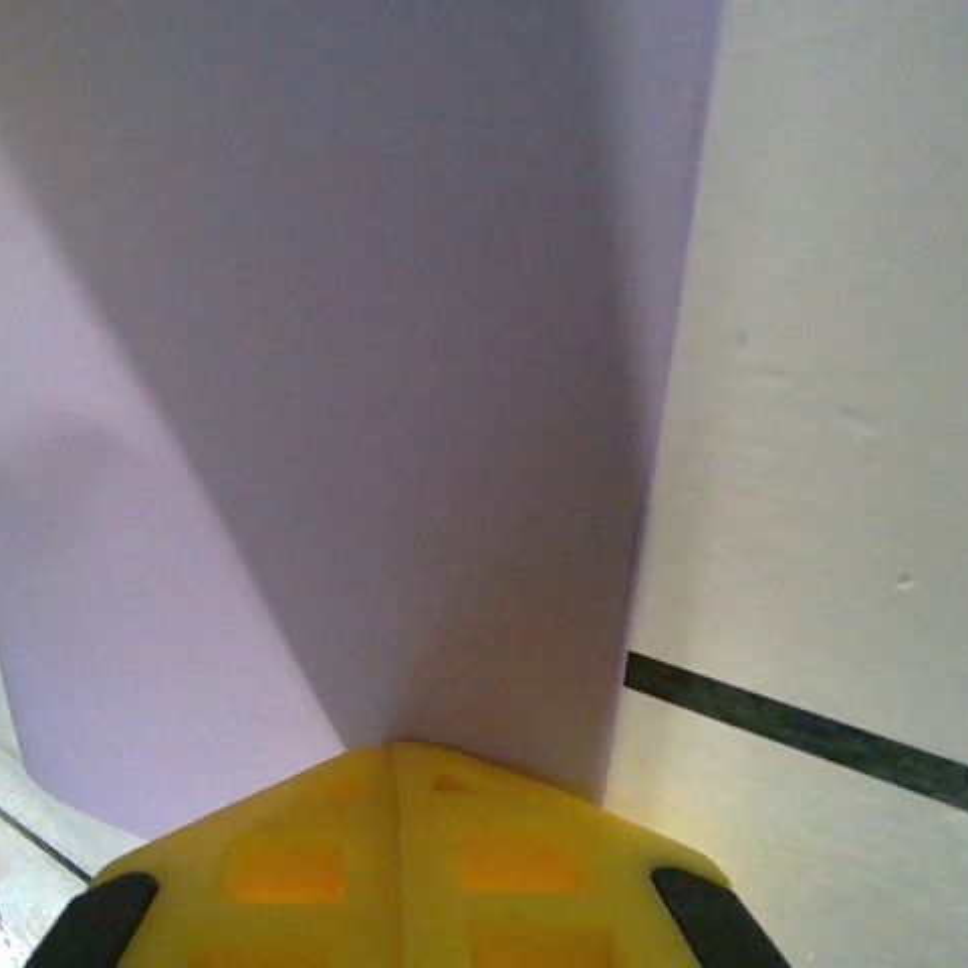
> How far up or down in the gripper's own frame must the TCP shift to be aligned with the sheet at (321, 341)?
up: 0.051 m
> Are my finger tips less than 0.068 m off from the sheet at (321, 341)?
yes
